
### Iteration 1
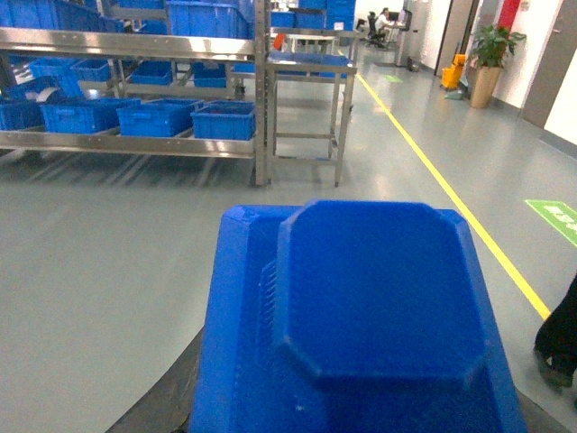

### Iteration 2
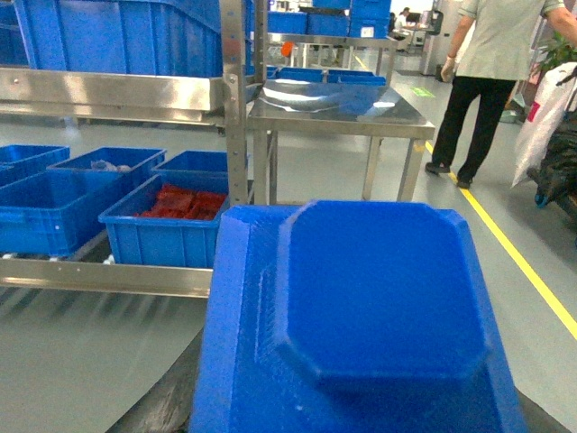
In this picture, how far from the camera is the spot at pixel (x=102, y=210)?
~4.3 feet
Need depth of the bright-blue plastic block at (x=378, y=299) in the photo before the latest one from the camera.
~0.2 feet
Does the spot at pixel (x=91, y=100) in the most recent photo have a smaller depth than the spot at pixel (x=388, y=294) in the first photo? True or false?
False
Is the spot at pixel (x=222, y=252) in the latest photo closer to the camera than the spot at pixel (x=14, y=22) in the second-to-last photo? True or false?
True
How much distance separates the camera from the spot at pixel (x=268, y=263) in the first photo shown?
~0.2 feet
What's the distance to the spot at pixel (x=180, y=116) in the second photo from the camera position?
~2.8 feet
